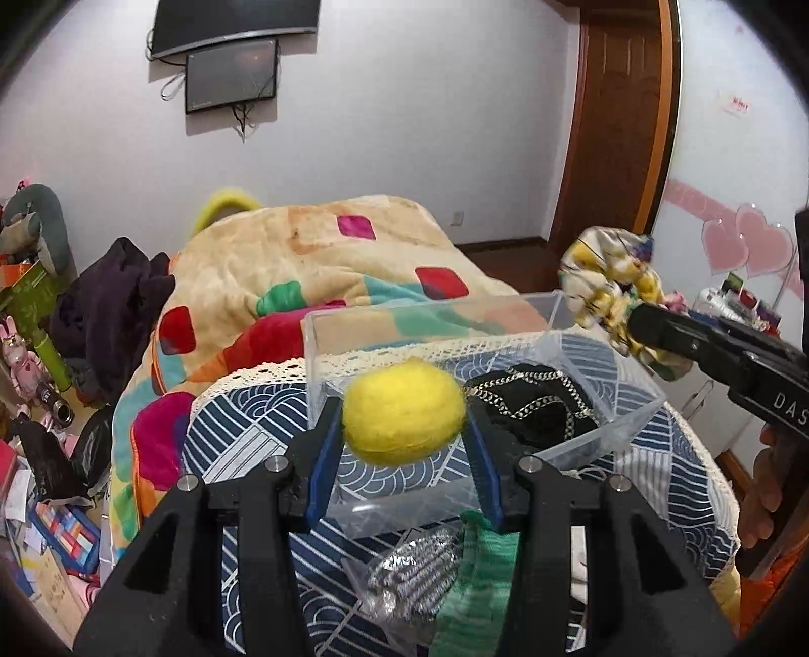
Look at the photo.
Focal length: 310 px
Query: the yellow fuzzy ball, width
(in cm) No need to be exact. Just the number.
Result: 4
Query: In this image, which is closer: the colourful blanket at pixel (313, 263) or the yellow fuzzy ball?
Result: yellow fuzzy ball
